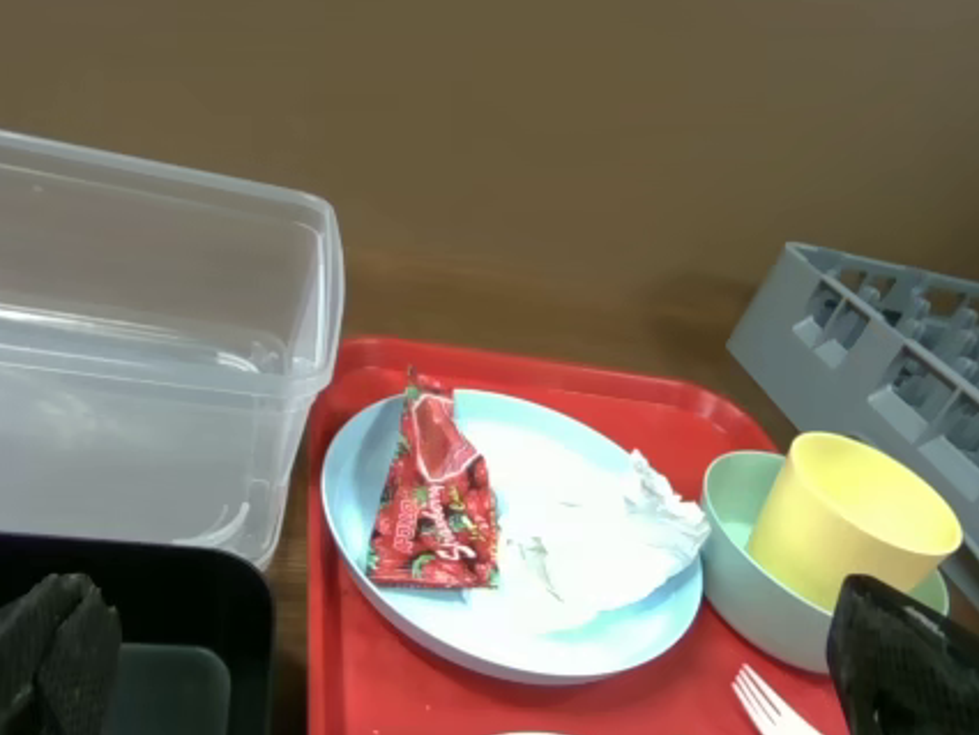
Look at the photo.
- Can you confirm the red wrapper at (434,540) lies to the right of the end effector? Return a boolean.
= false
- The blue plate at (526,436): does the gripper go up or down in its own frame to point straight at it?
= down
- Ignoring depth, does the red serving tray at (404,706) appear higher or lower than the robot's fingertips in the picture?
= lower
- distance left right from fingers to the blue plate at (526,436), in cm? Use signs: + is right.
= +3.0
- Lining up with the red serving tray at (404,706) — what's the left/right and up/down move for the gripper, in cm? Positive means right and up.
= -2.5, -16.4
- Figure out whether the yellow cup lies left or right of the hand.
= right
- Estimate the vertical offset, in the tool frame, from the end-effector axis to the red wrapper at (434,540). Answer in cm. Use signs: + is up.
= -15.1
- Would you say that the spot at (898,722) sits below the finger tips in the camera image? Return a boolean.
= true
